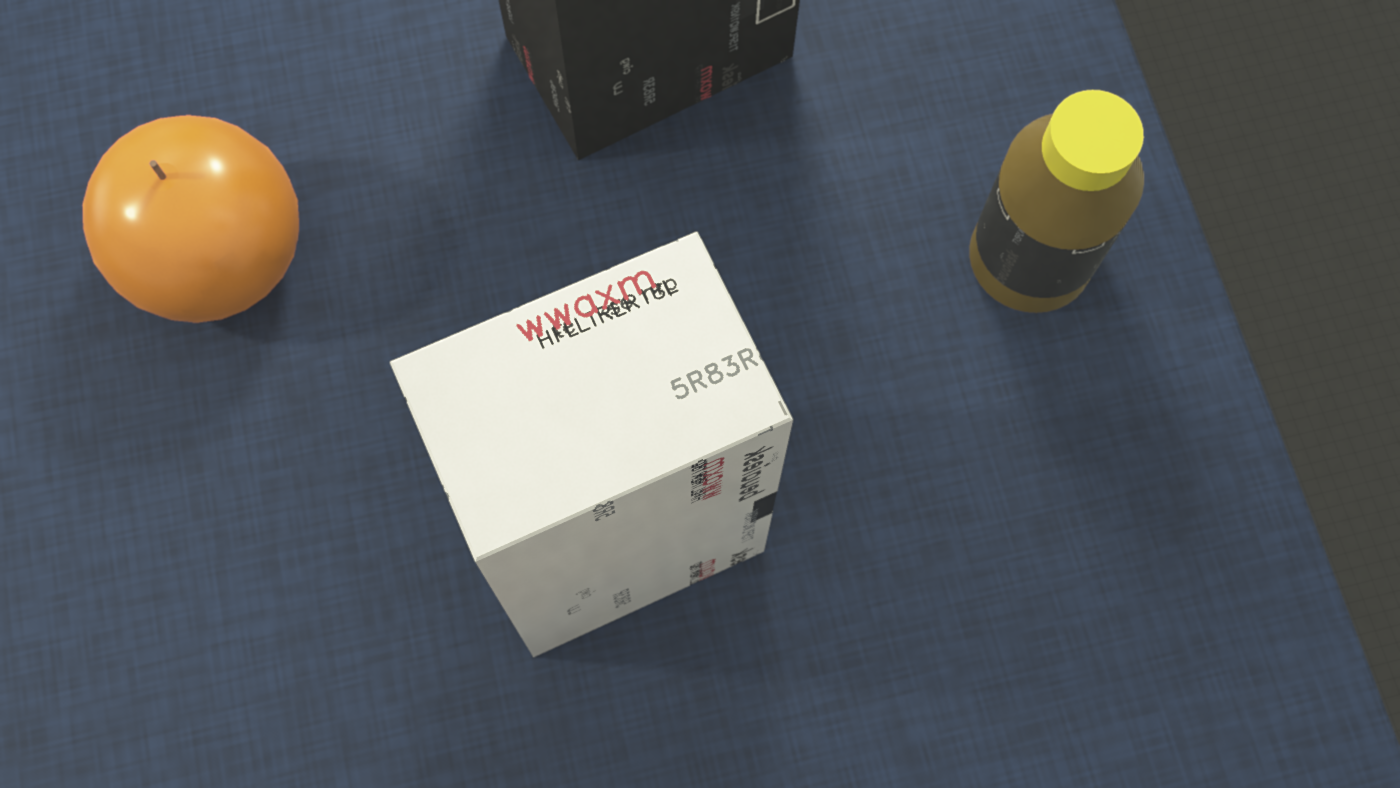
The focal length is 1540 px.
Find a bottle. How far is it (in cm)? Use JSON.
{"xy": [1059, 202], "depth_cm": 51.1}
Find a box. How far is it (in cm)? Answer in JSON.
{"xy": [604, 441], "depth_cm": 40.0}
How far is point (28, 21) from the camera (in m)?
0.620
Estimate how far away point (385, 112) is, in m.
0.609
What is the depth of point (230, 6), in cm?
62.3
